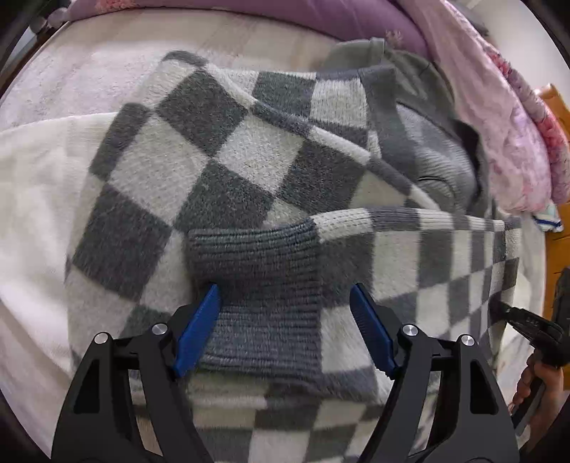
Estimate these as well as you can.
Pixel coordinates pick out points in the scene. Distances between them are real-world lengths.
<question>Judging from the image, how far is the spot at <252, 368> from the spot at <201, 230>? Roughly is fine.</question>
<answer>Estimated: 80mm.</answer>
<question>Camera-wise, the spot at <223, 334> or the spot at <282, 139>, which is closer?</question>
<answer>the spot at <223, 334></answer>
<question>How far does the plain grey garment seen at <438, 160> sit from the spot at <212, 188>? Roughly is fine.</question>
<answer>About 212mm.</answer>
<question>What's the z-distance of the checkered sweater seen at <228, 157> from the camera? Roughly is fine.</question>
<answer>That's 125mm.</answer>
